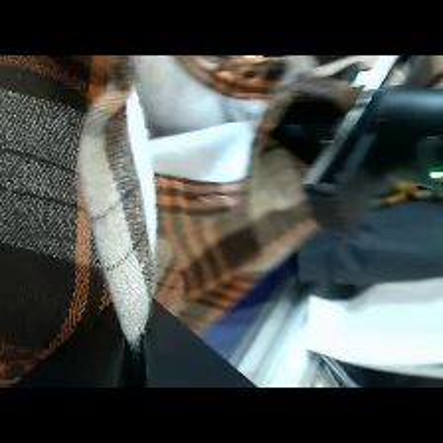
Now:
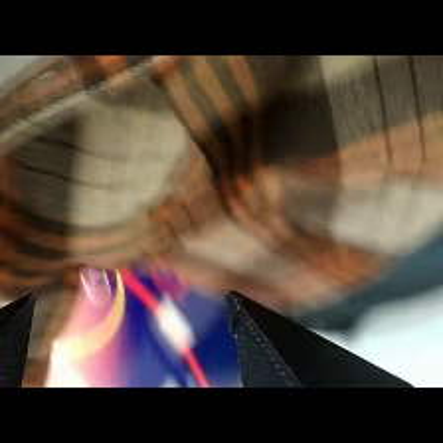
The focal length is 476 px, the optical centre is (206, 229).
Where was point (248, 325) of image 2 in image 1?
on the gripper
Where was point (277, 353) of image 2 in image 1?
on the gripper
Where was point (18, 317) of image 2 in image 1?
on the gripper
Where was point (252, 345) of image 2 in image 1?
on the gripper
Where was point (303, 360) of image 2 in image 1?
on the gripper
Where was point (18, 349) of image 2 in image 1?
on the gripper
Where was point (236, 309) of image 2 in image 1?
on the gripper
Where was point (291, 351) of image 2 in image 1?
on the gripper
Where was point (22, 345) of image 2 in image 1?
on the gripper
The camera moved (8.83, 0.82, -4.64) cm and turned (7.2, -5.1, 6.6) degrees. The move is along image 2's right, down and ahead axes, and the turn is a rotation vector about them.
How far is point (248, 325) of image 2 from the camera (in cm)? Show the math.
In image 1: it moves with the camera, so can't triangulate
Depth ≈ 14.2 cm
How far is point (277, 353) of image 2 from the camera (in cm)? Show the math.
In image 1: it moves with the camera, so can't triangulate
Depth ≈ 12.2 cm
